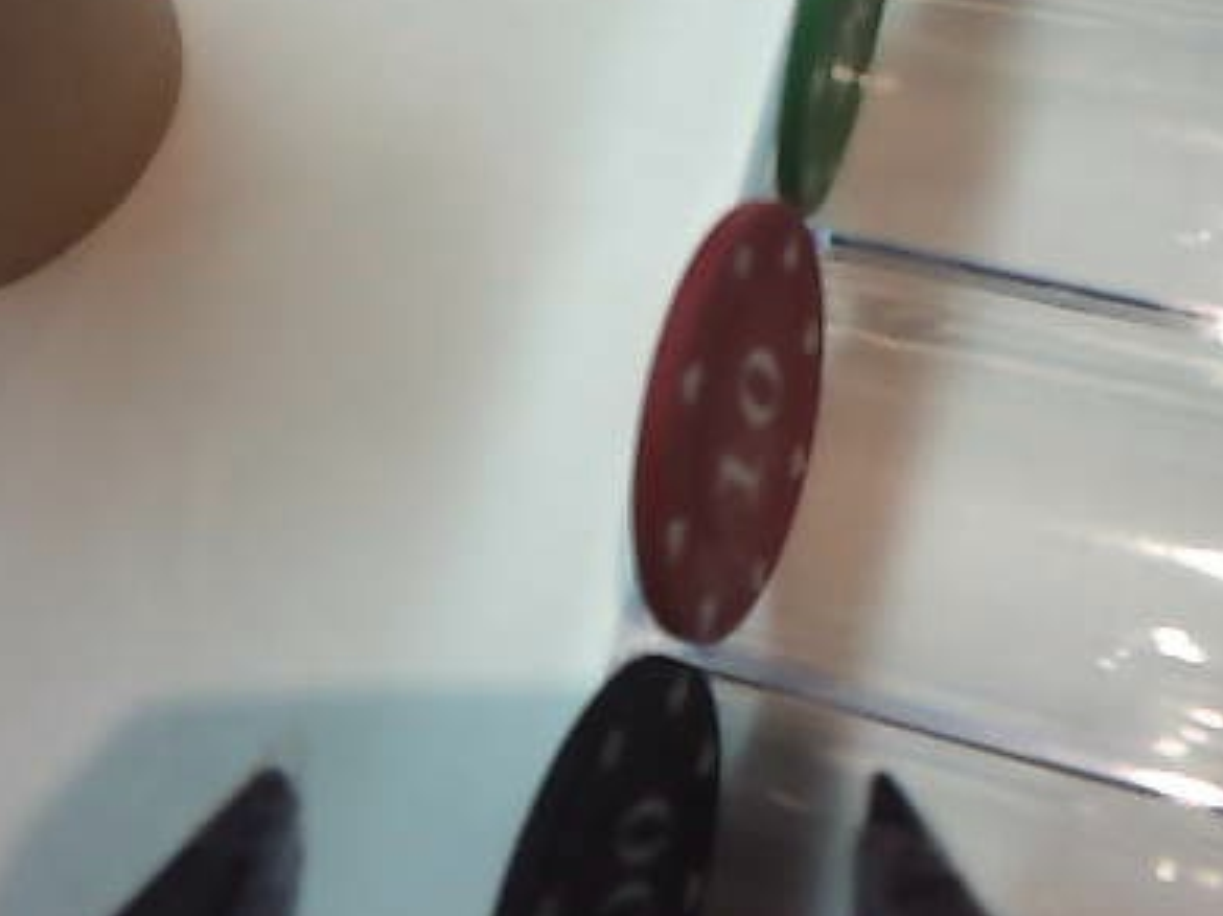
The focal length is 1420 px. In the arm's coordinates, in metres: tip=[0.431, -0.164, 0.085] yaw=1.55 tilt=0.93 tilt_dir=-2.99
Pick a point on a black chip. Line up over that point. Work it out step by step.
Black chip: at (606, 845)
Going straight down, the gripper lands at: (587, 829)
Error right in the picture ~ 0.000 m
Error up in the picture ~ -0.001 m
Picture right, in the arm's axes = (cos(yaw), sin(yaw)) = (cos(1.55), sin(1.55)) = (0.021, 1.000)
Picture up, in the arm's axes = (-sin(yaw), cos(yaw)) = (-1.000, 0.021)
Move = error right * picture right + error up * picture up = 0.000 * (0.021, 1.000) + (-0.001) * (-1.000, 0.021) = (0.001, 0.000) m
New position = tip + move = (0.431, -0.164) + (0.001, 0.000) = (0.432, -0.164) m
Length of the move = sqrt(0.001**2 + 0.000**2) = 0.001 m
Lined up before the move (within 0.02 m)? 0.001 < 0.02, so yes
